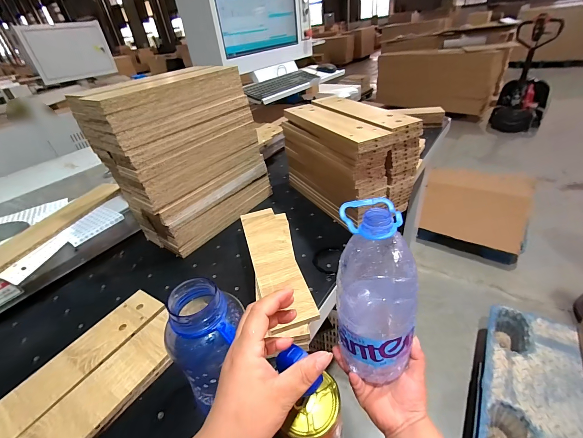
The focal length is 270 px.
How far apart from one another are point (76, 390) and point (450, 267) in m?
1.979

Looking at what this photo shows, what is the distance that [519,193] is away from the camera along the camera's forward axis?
1.690m

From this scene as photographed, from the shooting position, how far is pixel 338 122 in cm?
68.6

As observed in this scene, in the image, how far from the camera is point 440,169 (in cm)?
209.5

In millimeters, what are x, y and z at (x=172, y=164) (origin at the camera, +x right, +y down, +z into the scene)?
(-283, -131, 654)

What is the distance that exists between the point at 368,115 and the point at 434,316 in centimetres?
127.1

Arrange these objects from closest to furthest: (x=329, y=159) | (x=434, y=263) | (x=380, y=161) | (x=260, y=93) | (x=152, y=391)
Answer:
(x=152, y=391), (x=380, y=161), (x=329, y=159), (x=260, y=93), (x=434, y=263)

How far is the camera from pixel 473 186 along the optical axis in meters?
1.921

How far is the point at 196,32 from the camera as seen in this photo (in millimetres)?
1130

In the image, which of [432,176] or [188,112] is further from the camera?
[432,176]

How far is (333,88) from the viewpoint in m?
1.625

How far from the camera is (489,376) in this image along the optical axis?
108.6cm

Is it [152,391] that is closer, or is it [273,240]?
[152,391]

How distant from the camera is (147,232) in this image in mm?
795

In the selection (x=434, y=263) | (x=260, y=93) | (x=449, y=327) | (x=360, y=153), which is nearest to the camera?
(x=360, y=153)

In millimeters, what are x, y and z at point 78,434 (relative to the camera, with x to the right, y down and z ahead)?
(-314, 318, 405)

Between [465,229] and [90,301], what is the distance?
2.165 m

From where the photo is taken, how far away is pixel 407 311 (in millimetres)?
324

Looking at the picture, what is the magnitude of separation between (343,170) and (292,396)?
517 mm

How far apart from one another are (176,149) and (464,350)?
5.062ft

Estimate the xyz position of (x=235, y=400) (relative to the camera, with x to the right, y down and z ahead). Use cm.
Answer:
(-4.4, 14.2, 21.5)

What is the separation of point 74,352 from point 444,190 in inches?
89.39
